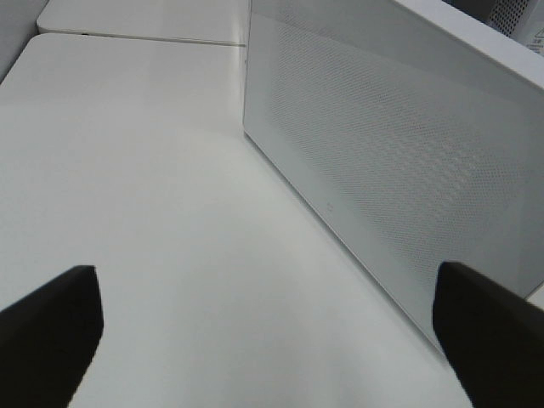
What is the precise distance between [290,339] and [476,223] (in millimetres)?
175

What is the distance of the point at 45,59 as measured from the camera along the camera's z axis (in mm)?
593

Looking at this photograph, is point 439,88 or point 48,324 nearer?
point 48,324

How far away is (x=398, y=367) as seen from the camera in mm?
346

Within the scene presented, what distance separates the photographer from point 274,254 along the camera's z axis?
0.41 metres

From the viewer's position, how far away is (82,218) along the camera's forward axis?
0.42 meters

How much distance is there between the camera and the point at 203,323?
0.36 m

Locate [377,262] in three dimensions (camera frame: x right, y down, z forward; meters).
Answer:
(0.098, 0.070, 0.385)

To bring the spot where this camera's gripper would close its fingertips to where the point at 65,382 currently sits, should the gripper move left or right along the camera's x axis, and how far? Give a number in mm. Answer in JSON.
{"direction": "left", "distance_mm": 49}

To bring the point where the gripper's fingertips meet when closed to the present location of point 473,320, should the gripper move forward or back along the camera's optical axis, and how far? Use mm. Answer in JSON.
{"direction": "back", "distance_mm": 19}

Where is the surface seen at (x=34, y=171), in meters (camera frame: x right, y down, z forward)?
(-0.253, -0.015, 0.453)

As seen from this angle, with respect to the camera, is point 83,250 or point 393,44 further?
point 83,250

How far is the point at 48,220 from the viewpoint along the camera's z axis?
41.3 centimetres

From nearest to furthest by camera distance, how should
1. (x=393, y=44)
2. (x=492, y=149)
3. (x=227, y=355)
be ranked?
1. (x=492, y=149)
2. (x=393, y=44)
3. (x=227, y=355)

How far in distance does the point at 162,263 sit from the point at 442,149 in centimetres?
26.0

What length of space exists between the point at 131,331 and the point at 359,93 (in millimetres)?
265

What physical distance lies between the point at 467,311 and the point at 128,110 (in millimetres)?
504

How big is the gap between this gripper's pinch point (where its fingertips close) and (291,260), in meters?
0.29

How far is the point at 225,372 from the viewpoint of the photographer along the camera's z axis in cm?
33.0

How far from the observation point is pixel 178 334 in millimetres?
347

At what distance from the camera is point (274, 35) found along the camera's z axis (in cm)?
39.4

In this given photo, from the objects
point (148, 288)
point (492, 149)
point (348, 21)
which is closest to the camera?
point (492, 149)

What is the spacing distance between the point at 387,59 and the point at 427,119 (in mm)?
50

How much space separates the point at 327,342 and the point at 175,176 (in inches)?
9.36

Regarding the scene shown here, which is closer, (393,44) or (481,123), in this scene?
(481,123)

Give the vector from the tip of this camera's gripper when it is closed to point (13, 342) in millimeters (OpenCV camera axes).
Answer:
(-49, -2, -40)

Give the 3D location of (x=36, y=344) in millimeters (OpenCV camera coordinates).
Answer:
(-49, 34, 89)
